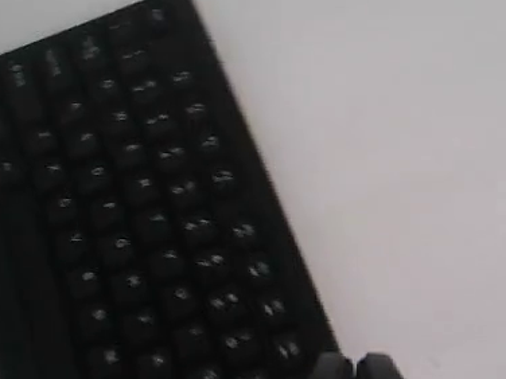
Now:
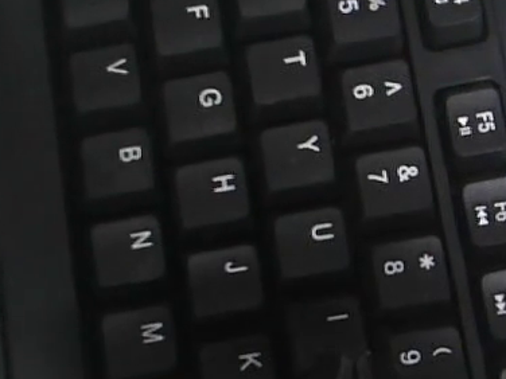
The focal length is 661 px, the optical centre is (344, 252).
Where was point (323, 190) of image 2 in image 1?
[183, 279]
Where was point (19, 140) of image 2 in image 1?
[38, 282]
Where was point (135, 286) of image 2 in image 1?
[100, 338]
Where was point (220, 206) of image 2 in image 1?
[135, 295]
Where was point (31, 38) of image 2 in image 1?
[39, 235]
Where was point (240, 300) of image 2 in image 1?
[150, 335]
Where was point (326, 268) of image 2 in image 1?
[188, 313]
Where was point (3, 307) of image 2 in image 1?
[39, 360]
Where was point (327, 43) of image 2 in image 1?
[177, 213]
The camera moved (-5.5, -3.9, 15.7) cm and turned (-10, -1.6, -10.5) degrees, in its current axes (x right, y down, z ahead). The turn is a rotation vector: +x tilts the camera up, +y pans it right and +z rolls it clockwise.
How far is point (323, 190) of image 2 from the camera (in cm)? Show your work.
In image 1: (183, 279)
Lens distortion: small
Without the rotation = (183, 279) rotated by (10, 1.6, 10.5) degrees = (209, 135)
Disparity in x = 209 - 323 = -114 px
Pixels from centre = 209 - 344 = -135 px
Depth = (focal length * move right - pixels from centre * move ahead) / disparity = (661 * (-5.5) - (-135) * 15.7) / (-114) = (-3635.5 - (-2119.5)) / (-114) = -1516 / (-114) = 13.3 cm
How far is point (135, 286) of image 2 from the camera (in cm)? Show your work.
In image 1: (100, 338)
Lens distortion: small
Without the rotation = (100, 338) rotated by (10, 1.6, 10.5) degrees = (120, 179)
Disparity in y = 179 - 286 = -107 px
Pixels from centre = 179 - 252 = -73 px
Depth = (focal length * move down - pixels from centre * move ahead) / disparity = (661 * (-3.9) - (-73) * 15.7) / (-107) = (-2577.9 - (-1146.1)) / (-107) = -1431.8 / (-107) = 13.4 cm
